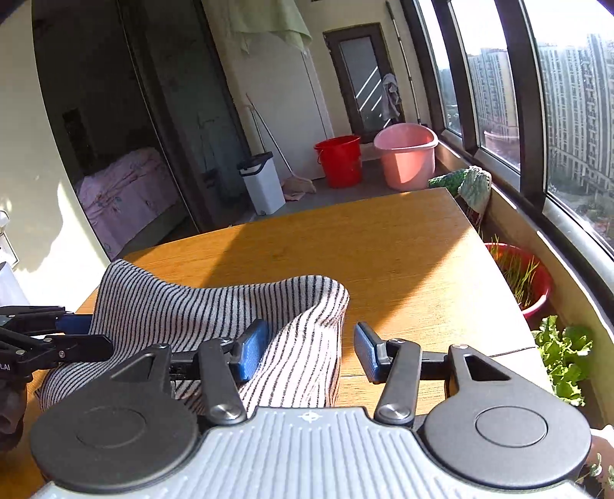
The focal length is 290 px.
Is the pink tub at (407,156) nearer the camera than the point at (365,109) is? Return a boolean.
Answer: True
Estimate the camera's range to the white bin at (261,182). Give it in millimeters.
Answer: The distance from the camera to the white bin at (261,182) is 1810 millimeters.
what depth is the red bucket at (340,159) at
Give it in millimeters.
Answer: The depth of the red bucket at (340,159) is 1896 millimeters.
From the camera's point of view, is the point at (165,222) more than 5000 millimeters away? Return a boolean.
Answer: False
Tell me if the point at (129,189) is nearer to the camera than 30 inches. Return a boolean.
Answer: False
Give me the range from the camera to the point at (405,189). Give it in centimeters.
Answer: The distance between the lens and the point at (405,189) is 166.8 centimeters.
